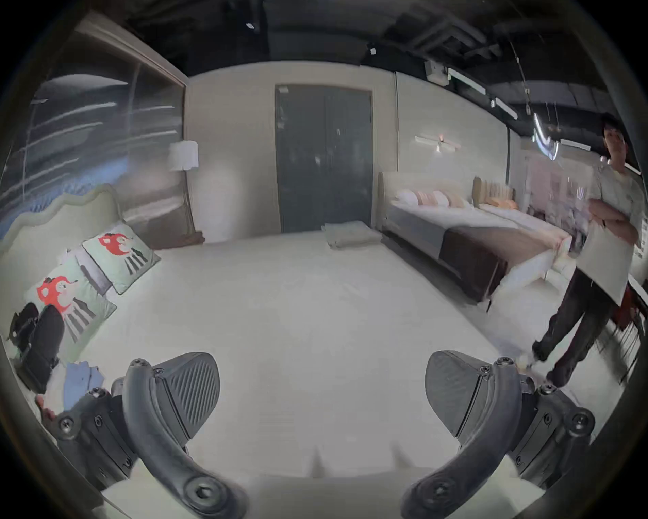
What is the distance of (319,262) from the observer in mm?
896

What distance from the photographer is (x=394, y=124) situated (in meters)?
2.44

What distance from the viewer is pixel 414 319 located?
53.6cm

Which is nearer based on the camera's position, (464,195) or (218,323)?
(218,323)

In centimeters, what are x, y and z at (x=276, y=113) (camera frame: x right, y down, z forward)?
(-65.5, -202.6, 212.9)

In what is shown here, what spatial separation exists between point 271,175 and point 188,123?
157.9 cm

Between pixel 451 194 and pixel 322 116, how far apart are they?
7.751ft

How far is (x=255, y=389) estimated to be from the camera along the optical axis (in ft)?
1.13

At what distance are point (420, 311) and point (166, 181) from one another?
2.75m

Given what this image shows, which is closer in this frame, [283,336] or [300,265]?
[283,336]

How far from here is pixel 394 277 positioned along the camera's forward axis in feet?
2.50

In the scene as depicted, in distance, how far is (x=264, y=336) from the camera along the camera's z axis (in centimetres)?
49.1

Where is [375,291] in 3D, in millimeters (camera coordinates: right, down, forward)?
(187, 116, 680)

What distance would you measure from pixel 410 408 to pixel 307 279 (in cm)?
57.4

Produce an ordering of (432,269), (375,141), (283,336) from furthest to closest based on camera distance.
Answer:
(375,141)
(432,269)
(283,336)

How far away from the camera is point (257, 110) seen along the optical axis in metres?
2.05

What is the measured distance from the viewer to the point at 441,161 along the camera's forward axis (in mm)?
2781

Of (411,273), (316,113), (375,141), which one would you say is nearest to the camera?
(411,273)

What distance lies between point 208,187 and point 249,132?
38.09 inches

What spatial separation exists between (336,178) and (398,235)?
1.21 meters

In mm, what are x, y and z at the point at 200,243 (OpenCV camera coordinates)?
(-1155, -152, 1562)

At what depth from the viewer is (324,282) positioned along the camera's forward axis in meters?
0.74

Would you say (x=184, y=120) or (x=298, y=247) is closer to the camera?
(x=298, y=247)
